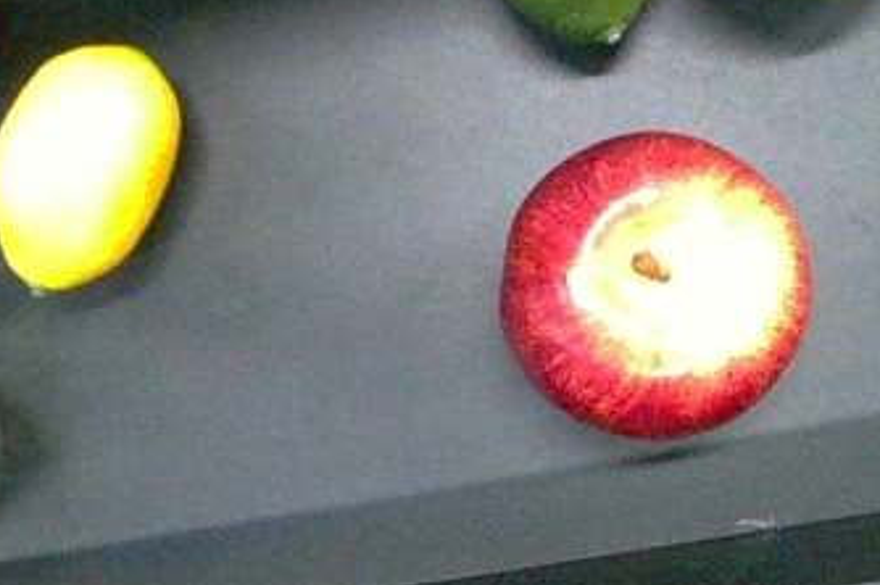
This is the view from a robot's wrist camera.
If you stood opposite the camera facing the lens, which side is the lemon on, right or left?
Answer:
right
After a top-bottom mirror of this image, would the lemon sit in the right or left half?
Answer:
left
